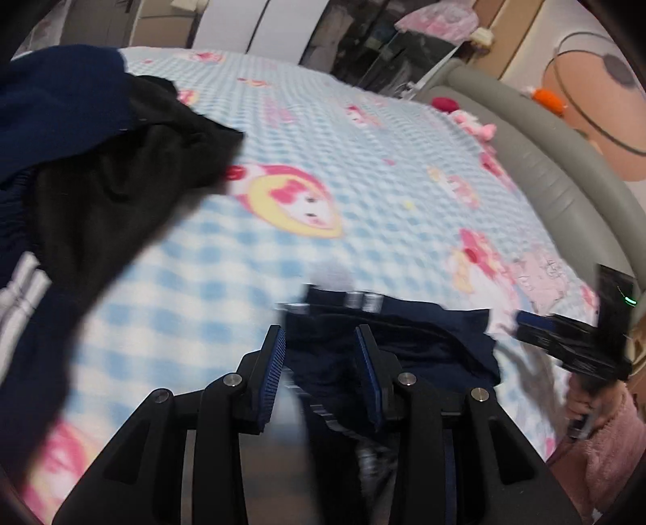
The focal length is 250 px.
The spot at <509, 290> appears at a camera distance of 30.9 centimetres.
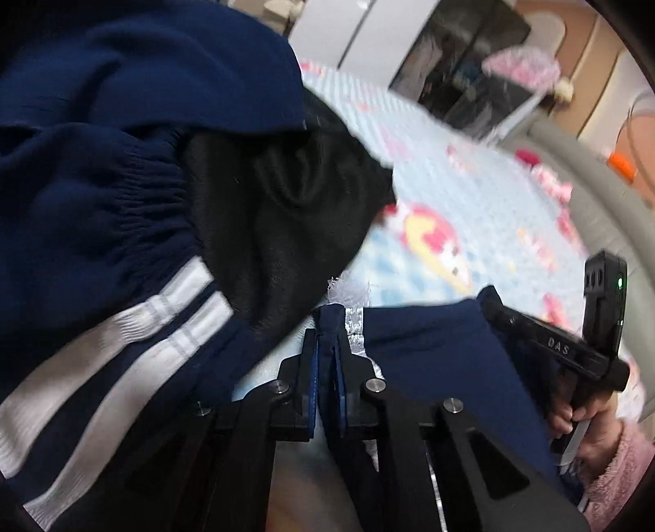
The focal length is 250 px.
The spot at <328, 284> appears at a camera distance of 12.5 centimetres.
